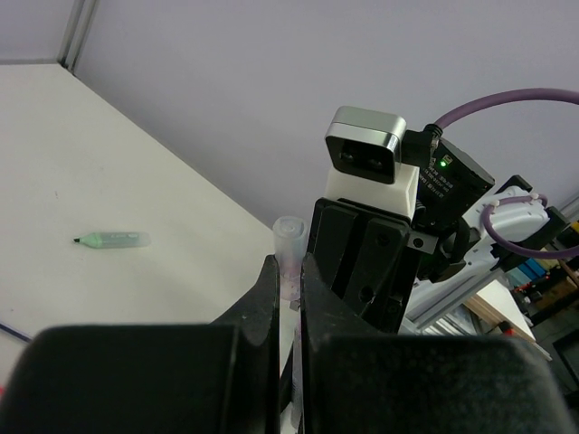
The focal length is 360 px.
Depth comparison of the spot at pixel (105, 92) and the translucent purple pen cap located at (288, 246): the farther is the spot at pixel (105, 92).
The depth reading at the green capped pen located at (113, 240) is five hundred one millimetres.
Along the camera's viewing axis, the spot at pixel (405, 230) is two hundred four millimetres out.
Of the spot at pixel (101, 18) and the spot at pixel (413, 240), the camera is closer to the spot at pixel (413, 240).
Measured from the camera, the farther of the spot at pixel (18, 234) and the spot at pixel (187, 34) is the spot at pixel (187, 34).
